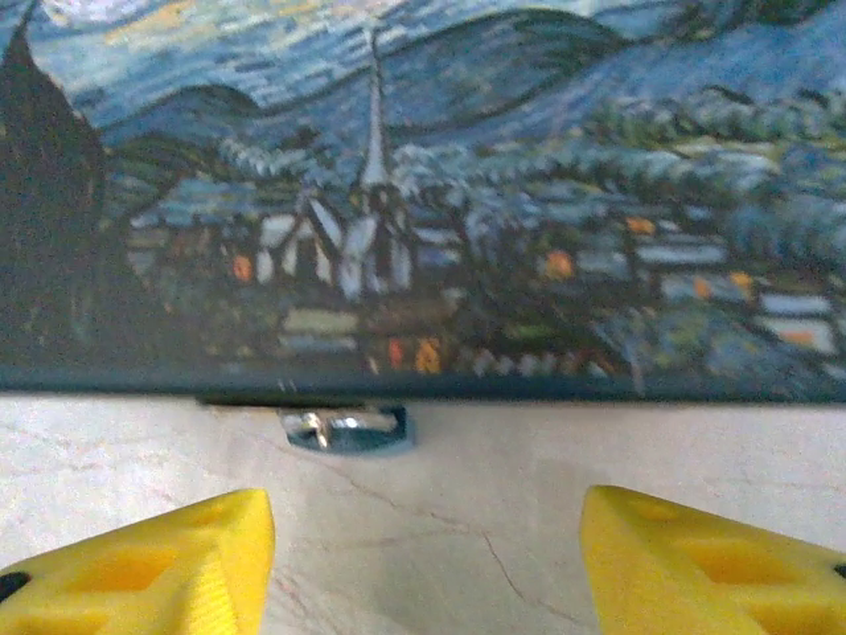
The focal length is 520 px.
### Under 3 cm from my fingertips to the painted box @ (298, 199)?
no

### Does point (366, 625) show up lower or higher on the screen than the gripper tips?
lower

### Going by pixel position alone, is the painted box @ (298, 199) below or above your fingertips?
above

